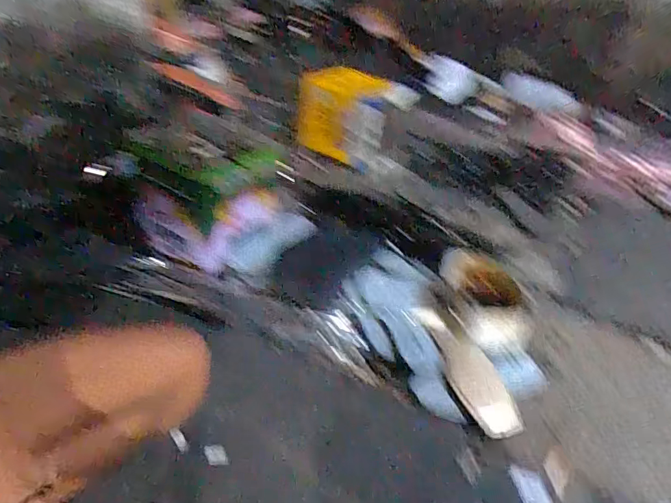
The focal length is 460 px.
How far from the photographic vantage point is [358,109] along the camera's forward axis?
4.345 ft

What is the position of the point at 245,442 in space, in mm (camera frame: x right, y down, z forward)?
(-126, 266, 646)

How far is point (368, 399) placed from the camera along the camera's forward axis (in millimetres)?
754

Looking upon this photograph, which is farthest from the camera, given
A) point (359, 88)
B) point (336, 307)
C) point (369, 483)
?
point (359, 88)

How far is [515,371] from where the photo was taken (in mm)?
843

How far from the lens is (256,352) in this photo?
2.562ft

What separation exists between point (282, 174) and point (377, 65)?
1.359ft

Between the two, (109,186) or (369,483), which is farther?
(109,186)

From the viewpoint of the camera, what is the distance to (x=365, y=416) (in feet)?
2.390

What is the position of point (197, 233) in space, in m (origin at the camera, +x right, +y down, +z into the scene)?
(-0.283, -0.037, 0.942)

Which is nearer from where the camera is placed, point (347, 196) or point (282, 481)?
point (282, 481)

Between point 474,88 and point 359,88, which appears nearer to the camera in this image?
point 359,88

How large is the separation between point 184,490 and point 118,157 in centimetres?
59.2

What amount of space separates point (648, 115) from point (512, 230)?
2.987 feet

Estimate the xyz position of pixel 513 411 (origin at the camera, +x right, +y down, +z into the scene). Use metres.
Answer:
(0.285, 0.256, 0.757)

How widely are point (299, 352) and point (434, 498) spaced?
0.304m

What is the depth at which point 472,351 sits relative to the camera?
2.732 feet

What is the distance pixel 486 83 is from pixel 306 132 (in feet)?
2.592

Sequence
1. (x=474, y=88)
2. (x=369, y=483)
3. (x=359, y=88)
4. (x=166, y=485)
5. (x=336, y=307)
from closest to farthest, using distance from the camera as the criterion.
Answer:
(x=166, y=485), (x=369, y=483), (x=336, y=307), (x=359, y=88), (x=474, y=88)

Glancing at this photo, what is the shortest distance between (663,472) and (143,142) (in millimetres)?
984

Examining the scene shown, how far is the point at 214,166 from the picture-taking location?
87.8 centimetres

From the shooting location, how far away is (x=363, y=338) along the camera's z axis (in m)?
0.836

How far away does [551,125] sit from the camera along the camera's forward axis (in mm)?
1730
